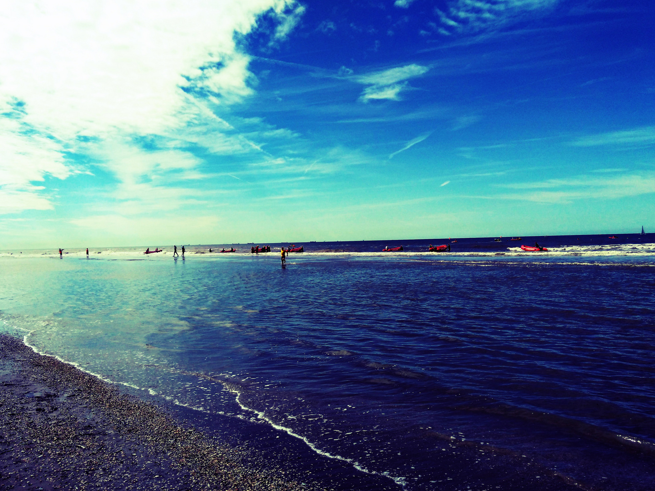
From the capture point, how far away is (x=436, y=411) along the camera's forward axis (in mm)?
6615

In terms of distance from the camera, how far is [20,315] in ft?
56.3

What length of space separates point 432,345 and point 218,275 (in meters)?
29.3

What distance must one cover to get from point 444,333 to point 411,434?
673 cm

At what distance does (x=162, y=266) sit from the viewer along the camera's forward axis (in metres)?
54.1

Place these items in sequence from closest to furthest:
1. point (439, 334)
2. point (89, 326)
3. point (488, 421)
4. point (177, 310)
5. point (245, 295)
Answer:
point (488, 421), point (439, 334), point (89, 326), point (177, 310), point (245, 295)

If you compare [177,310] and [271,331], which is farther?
[177,310]

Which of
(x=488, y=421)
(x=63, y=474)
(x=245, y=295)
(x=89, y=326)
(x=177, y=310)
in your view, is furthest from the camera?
(x=245, y=295)

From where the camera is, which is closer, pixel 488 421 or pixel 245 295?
pixel 488 421

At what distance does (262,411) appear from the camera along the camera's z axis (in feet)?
22.1

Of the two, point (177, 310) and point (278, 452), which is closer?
point (278, 452)

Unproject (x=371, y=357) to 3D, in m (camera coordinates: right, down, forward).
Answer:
(1.18, 3.00, 9.84)

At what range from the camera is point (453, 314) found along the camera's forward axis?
594 inches

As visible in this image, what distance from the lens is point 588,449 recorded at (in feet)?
17.4

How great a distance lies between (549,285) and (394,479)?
74.3 ft

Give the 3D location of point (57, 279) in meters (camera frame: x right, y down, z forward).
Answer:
(-25.82, 3.28, 35.61)

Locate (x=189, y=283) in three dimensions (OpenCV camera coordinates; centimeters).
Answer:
(-1099, 304, 2966)

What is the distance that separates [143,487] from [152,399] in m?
3.06

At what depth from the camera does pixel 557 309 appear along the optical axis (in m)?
15.7

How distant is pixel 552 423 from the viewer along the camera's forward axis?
20.0 ft

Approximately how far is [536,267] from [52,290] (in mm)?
41867

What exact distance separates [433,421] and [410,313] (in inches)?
378

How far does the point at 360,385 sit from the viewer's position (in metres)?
7.94
